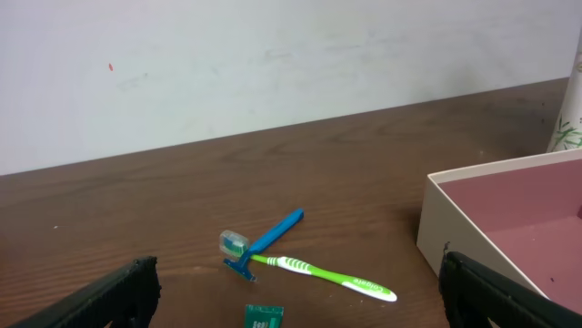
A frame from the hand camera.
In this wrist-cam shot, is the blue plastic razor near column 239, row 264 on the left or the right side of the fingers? left
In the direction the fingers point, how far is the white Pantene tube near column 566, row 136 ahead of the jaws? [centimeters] about 24.6 centimeters
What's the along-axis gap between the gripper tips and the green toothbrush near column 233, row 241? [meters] about 0.179 meters
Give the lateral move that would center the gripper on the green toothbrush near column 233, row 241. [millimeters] left by 65 millimeters
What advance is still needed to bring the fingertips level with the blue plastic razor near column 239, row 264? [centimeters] about 15.9 centimeters
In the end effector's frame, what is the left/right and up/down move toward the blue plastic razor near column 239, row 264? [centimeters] left by 5.6 centimeters; down by 15.6 centimeters
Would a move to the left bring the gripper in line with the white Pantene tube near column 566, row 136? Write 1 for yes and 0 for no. 0
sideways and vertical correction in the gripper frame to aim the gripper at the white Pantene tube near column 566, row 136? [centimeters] right by 31.4 centimeters; down by 4.6 centimeters
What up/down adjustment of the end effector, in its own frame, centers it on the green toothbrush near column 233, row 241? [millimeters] down by 143 millimeters
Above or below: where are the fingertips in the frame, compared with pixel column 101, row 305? above
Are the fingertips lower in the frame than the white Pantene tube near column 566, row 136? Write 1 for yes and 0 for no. 1
